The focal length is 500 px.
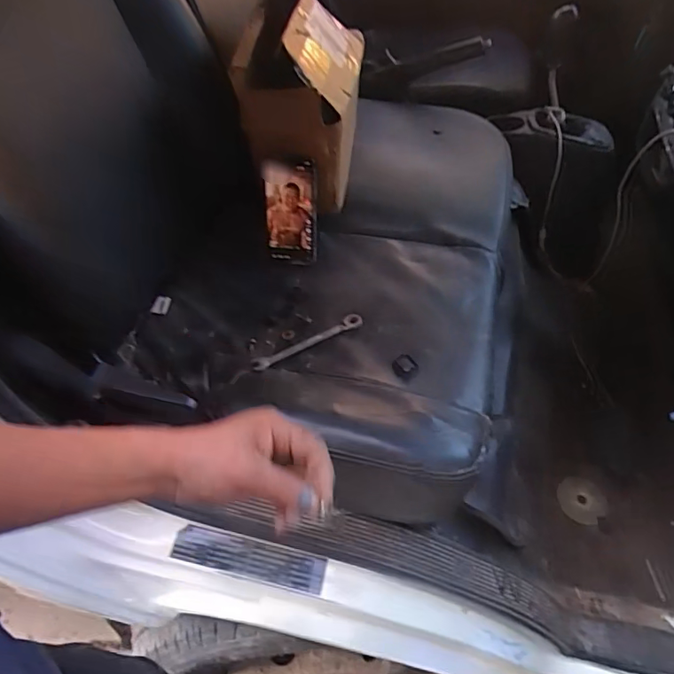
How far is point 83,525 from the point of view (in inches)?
25.76

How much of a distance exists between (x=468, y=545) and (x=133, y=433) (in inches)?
19.23

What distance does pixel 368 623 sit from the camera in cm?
65.3

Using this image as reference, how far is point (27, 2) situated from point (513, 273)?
84.1 centimetres

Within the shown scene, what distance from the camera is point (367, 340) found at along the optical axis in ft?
2.207

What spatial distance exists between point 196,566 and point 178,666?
312 millimetres

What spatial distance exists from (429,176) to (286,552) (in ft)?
2.206

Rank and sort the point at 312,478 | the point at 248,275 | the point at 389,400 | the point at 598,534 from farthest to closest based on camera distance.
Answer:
the point at 598,534 > the point at 248,275 > the point at 389,400 > the point at 312,478

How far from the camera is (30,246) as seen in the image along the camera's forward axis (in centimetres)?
48.5

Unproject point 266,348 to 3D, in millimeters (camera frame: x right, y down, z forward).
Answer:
(-95, 15, 677)

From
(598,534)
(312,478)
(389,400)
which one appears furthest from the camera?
(598,534)

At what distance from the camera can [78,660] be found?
540 millimetres

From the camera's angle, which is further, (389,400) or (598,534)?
(598,534)

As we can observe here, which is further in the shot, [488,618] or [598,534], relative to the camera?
[598,534]

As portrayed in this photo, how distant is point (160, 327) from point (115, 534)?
11.01 inches

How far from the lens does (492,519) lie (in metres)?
0.698

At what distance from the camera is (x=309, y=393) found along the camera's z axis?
2.012 ft

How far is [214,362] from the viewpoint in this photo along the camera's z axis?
2.163 feet

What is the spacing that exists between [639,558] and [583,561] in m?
0.094

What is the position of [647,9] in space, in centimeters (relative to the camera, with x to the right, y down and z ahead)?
(62.5, -66.0, 101.5)

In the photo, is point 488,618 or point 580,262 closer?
point 488,618

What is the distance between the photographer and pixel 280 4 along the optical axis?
746 millimetres

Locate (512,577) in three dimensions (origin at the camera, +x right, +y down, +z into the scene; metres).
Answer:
(0.246, 0.339, 0.710)
